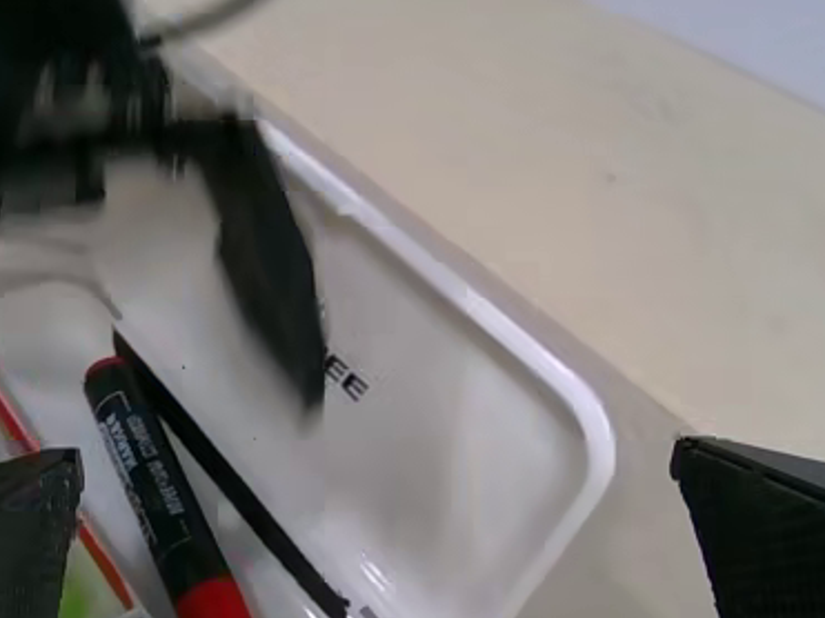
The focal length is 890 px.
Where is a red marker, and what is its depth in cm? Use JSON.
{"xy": [174, 530], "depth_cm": 24.9}
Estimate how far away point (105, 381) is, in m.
0.282
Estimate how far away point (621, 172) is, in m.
0.482
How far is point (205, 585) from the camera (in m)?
0.237
